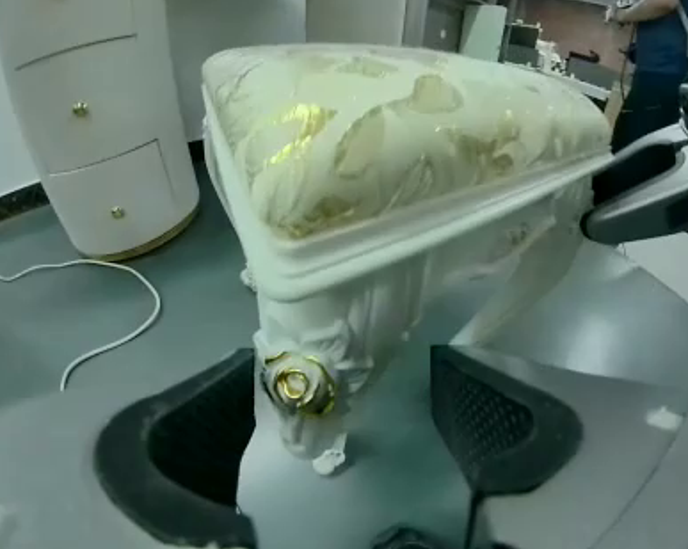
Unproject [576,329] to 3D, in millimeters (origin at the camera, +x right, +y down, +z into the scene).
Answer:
(568, 159, 550)

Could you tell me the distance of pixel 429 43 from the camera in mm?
1114

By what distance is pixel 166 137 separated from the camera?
50.3 centimetres

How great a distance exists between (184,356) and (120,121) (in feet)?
1.54

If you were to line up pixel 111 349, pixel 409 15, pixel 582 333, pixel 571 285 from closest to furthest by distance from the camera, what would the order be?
pixel 111 349 → pixel 582 333 → pixel 571 285 → pixel 409 15

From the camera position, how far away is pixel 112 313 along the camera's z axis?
0.47 meters

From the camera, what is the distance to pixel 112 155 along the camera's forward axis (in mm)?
405

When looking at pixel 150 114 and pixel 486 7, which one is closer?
pixel 150 114

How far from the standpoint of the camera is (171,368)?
16.76 inches

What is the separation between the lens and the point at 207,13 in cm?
58.9

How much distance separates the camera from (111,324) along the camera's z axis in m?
0.46

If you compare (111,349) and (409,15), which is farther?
(409,15)

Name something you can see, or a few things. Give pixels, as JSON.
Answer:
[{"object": "white cable", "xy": [157, 310]}]

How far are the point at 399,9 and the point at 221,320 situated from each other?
4.979 feet

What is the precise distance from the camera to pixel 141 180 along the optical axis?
483mm

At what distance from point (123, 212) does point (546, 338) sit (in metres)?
1.00

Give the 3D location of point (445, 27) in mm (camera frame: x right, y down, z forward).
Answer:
(602, -1391, 1083)

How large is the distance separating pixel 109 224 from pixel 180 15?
75.5 centimetres
